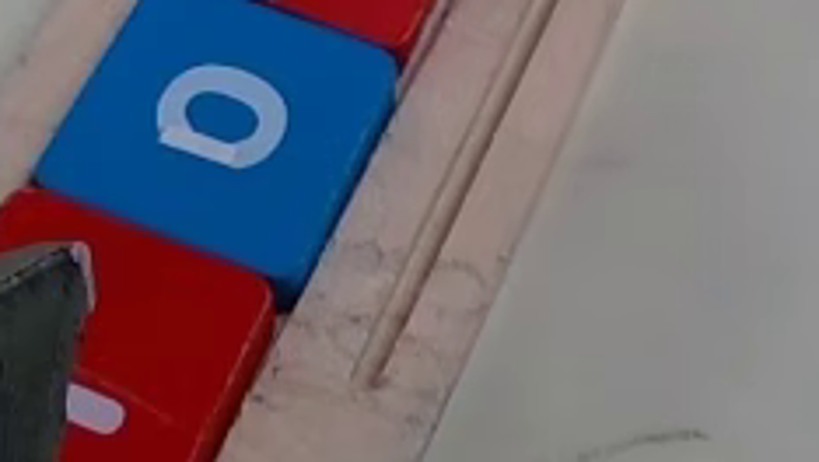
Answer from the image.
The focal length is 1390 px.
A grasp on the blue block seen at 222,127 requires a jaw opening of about 3.1 cm.
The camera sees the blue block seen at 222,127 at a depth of 15.0 cm.
